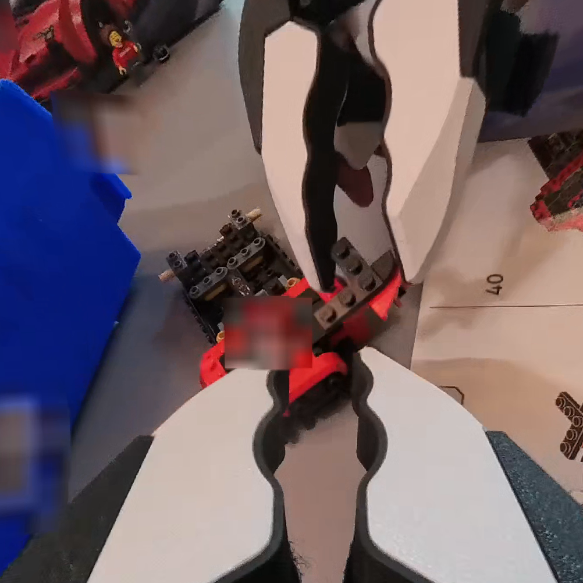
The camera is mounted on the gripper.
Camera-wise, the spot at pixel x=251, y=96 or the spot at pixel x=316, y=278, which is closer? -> the spot at pixel x=316, y=278
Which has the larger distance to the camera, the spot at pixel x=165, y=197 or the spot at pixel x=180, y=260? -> the spot at pixel x=165, y=197
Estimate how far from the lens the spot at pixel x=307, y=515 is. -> 16.1 cm
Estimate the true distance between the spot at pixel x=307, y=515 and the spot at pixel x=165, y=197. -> 23.8 cm
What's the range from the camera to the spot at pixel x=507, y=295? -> 18.2 cm
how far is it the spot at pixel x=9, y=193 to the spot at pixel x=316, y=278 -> 13.6 cm
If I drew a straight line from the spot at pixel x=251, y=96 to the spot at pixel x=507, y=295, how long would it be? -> 12.1 cm
